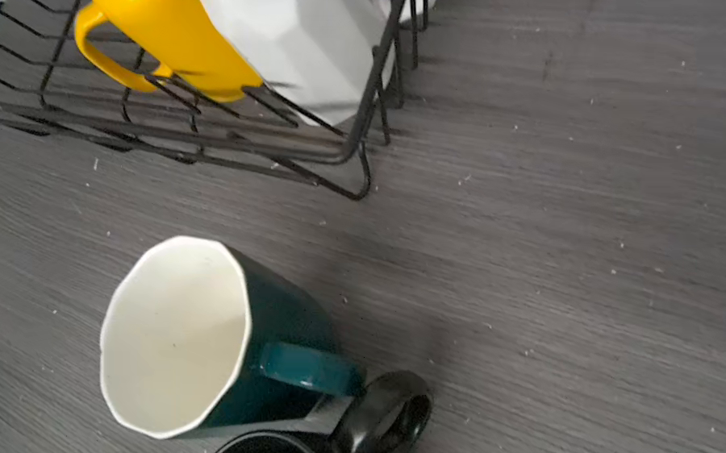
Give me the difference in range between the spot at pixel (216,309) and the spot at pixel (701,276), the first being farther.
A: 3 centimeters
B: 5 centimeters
B
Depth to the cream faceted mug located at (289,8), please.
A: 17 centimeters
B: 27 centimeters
B
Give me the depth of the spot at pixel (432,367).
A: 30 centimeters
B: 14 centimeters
A
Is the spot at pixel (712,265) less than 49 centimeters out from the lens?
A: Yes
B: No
A
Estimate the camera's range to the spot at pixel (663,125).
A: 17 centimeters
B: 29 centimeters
B
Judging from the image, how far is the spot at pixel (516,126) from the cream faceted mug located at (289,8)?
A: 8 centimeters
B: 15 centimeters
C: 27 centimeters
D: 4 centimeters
B
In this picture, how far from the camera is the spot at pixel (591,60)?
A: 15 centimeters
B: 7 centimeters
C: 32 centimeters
C
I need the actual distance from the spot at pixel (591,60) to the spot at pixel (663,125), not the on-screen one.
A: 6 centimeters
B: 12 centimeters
A
